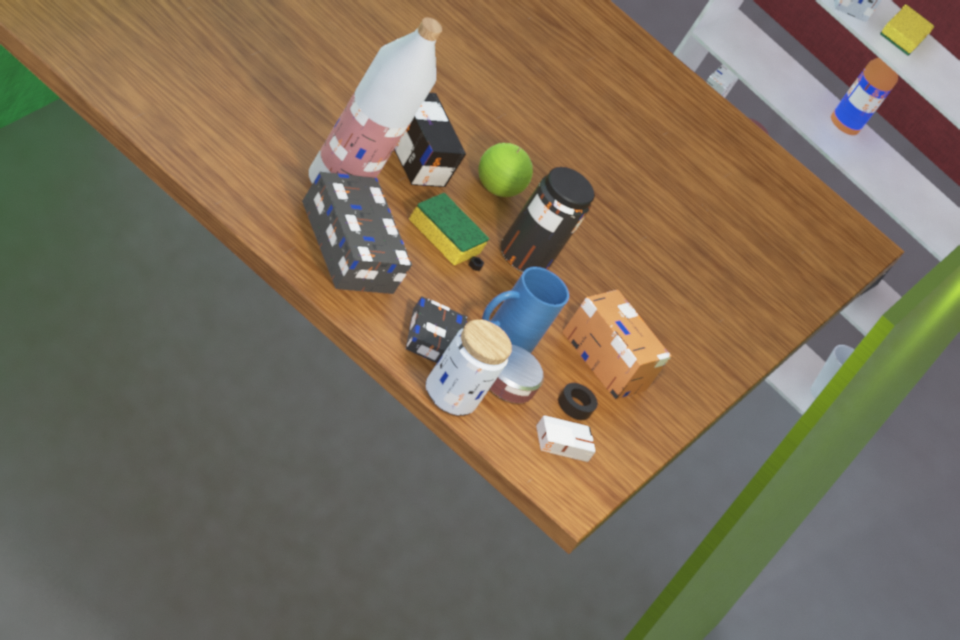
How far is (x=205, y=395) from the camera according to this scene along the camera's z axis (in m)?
5.121

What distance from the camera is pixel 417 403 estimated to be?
4.041 metres

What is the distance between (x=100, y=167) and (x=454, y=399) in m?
1.574

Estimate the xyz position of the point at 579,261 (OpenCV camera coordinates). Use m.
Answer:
(0.146, -0.086, 4.411)

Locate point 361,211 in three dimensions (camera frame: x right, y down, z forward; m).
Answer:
(-0.164, -0.150, 4.151)

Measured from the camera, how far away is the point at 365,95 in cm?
413.8

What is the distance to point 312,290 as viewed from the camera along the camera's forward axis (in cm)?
408.7

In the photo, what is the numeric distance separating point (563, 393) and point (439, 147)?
1.389ft

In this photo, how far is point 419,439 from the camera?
208.56 inches

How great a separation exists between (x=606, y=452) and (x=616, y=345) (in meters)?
0.162

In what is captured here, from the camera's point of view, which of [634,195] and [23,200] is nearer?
[634,195]

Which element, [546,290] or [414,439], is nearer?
[546,290]

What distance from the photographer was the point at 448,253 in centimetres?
426.4

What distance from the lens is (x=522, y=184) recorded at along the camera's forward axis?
4394 millimetres

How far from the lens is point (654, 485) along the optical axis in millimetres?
5510

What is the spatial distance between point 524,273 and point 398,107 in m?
0.287

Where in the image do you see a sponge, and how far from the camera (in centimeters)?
(449,228), 426.5 centimeters

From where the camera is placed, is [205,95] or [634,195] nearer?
[205,95]
